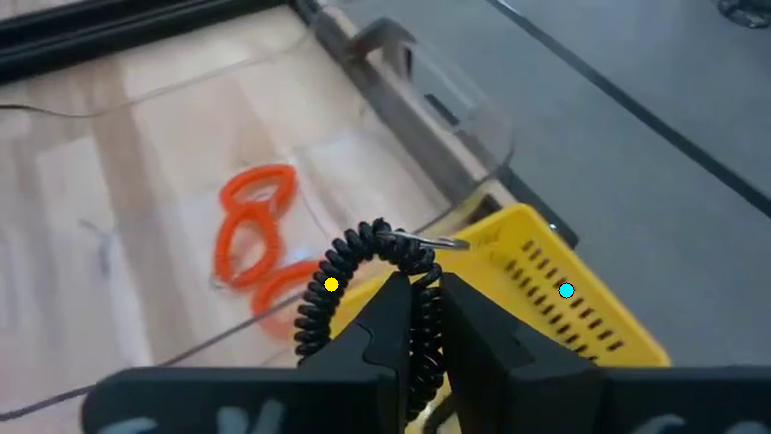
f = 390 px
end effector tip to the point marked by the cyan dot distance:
145 mm
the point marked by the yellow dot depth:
114 mm
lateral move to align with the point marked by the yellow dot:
26 mm to the left
